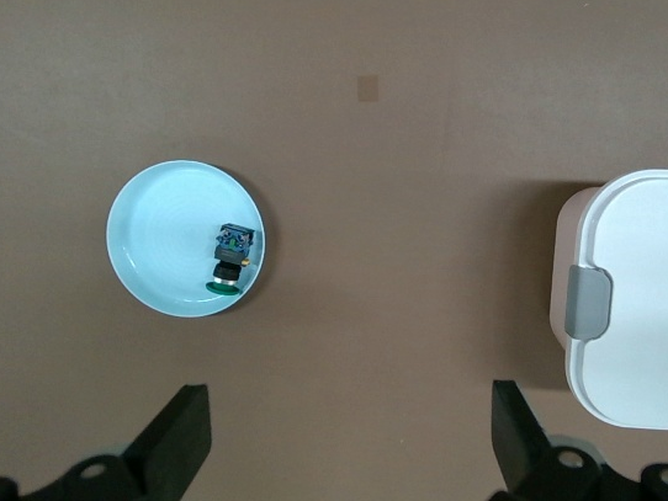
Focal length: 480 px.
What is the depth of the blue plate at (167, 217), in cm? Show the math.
True size ≈ 18.1 cm
Edge pixels: (131, 292), (239, 185)
Size in the image = sqrt((239 - 131)^2 + (292 - 185)^2) = 152 px
Distance = focal length * true size / size in the image = 480 * 18.1 / 152 = 57.2 cm
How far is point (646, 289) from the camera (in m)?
0.412
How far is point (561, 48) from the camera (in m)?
0.537
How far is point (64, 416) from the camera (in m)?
0.595
